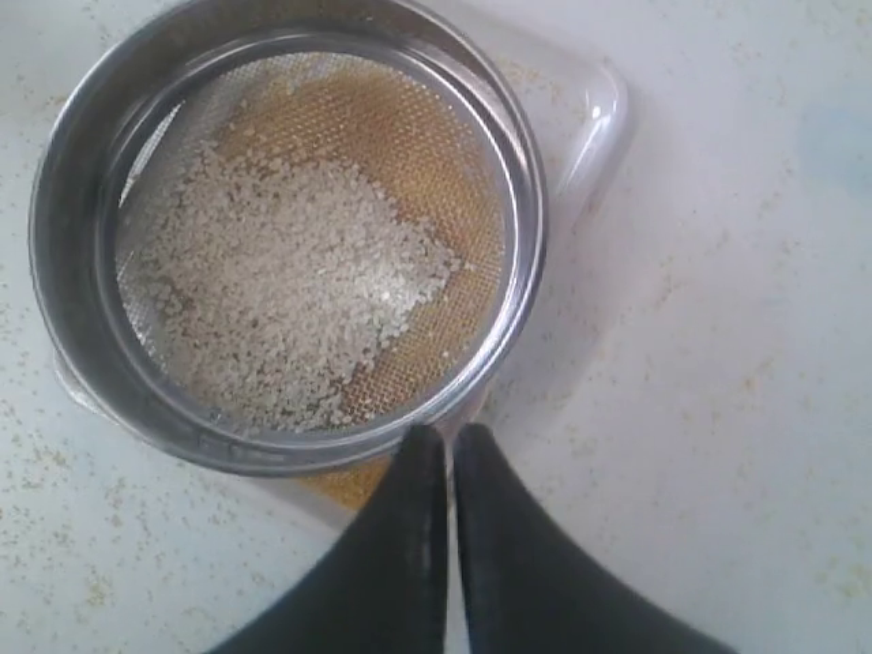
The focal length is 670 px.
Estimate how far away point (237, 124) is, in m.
0.33
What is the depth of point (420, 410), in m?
0.29
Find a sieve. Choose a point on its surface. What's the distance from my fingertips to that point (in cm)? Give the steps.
Where the fingertips would meet: pixel (443, 488), depth ≈ 12.0 cm
Sieve: pixel (374, 85), depth ≈ 32.4 cm
Ahead = object depth − fingertip depth = 32.4 − 12.0 = 20.4 cm
Right of the fingertips ≈ -3.1 cm
Down from the fingertips ≈ -13.7 cm
Distance = √(ahead² + right² + down²) = √(20.4² + (-3.1)² + (-13.7)²) = 24.8 cm
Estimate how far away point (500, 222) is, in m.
0.31
